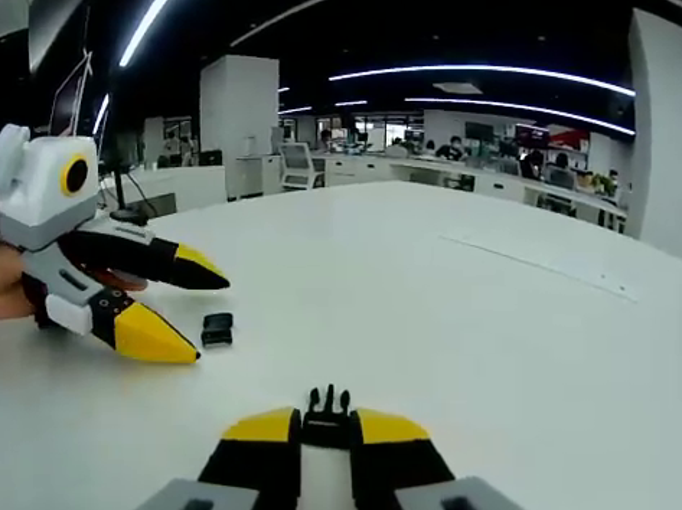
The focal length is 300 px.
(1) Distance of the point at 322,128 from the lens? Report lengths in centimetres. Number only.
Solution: 576.4
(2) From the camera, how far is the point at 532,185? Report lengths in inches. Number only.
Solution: 81.1
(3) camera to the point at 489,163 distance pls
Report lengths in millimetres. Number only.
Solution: 3341
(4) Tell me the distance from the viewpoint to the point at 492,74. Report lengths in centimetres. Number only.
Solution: 380.1
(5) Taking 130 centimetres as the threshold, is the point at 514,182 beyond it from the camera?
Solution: yep
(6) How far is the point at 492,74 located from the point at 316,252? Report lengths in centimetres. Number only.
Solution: 519.6
